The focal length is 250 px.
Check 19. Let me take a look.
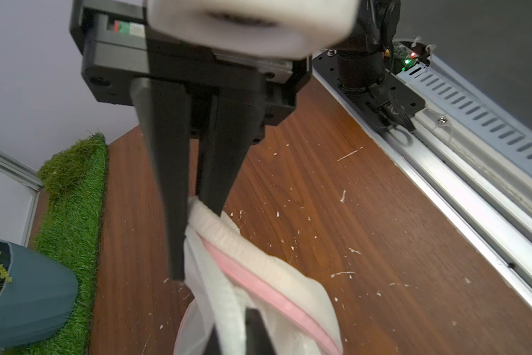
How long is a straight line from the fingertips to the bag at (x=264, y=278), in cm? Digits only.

1.7

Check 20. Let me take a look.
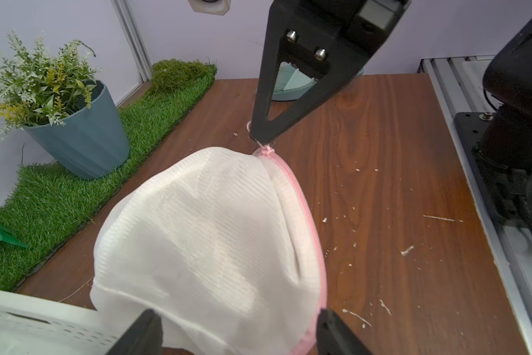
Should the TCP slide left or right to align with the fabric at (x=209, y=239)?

left

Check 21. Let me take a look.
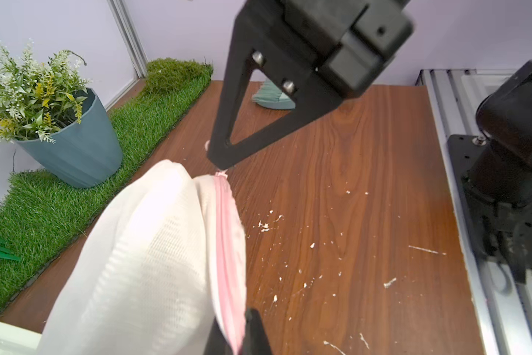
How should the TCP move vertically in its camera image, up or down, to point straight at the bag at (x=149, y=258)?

up

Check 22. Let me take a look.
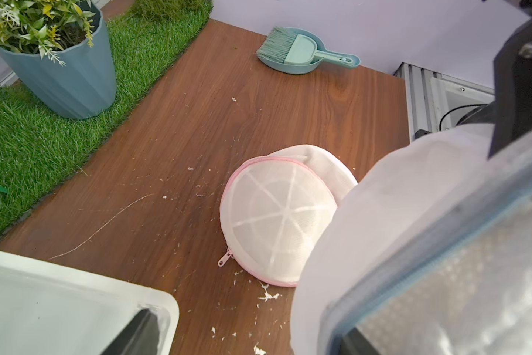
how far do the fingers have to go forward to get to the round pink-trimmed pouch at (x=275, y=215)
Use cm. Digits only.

19.2

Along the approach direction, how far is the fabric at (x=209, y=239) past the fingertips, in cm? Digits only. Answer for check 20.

5.2

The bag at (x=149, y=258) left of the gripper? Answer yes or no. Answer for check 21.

yes

